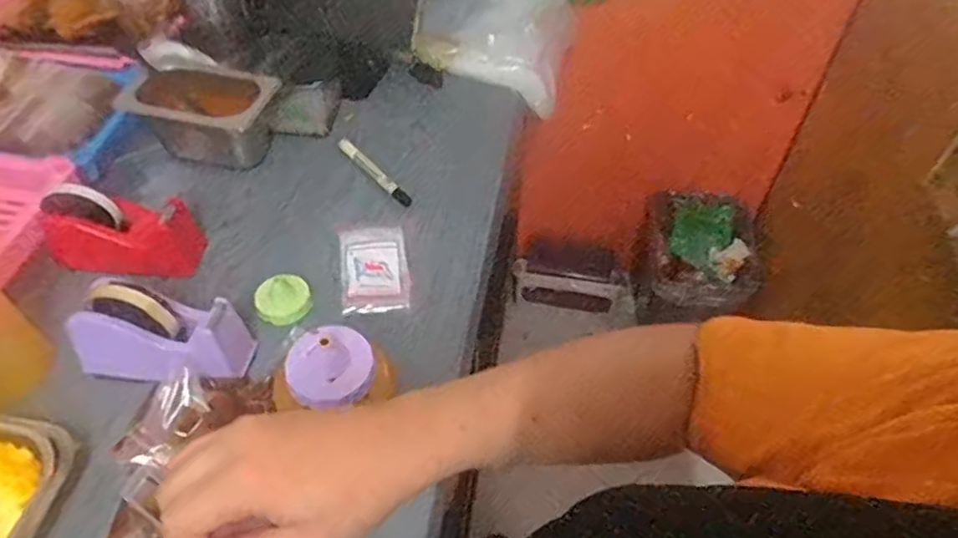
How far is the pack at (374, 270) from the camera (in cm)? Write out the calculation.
Endpoints: (374, 227), (374, 312)
Physical size ≈ 9.8 cm
Size in pixels = 312 - 227 = 85 px
Focal length ≈ 660 px
Distance = focal length * physical size / size in pixels = 660 * 9.8 / 85 = 76.1 cm
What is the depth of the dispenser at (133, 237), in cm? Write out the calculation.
Endpoints: (39, 222), (207, 241)
Physical size ≈ 18.9 cm
Size in pixels = sqrt((207 - 39)^2 + (241 - 222)^2) = 169 px
Distance = focal length * physical size / size in pixels = 660 * 18.9 / 169 = 73.8 cm
